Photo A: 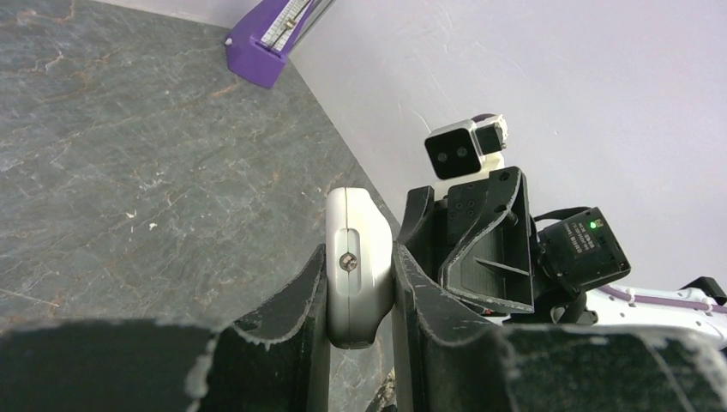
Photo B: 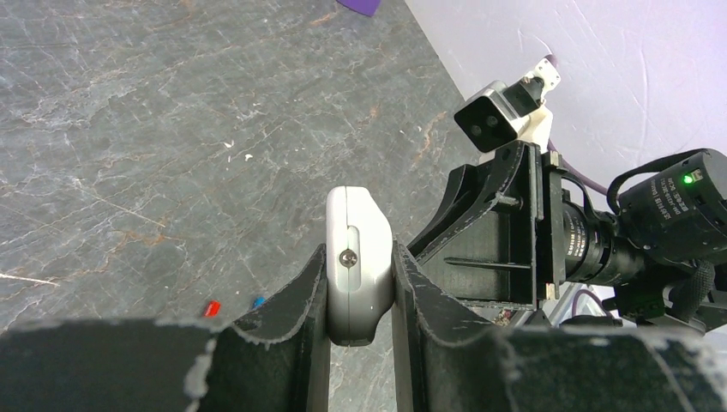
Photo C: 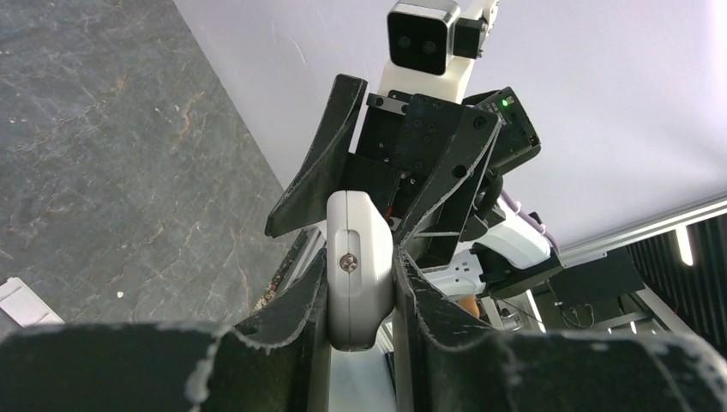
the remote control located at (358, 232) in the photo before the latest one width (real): 0.8 inches
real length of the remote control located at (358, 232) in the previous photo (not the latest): 1.9 inches
